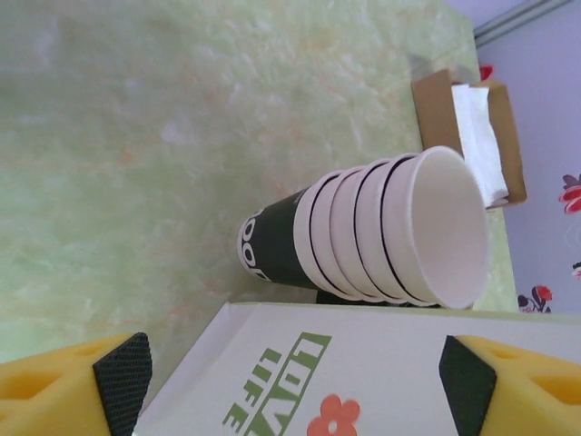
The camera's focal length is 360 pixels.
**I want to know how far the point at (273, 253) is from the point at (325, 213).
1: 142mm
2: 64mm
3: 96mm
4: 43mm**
2

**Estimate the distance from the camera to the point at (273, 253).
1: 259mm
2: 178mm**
1

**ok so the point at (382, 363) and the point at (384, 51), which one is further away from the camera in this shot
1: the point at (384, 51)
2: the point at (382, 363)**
1

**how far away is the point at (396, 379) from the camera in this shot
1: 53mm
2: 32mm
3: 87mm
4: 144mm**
4

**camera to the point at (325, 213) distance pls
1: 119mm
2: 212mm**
2

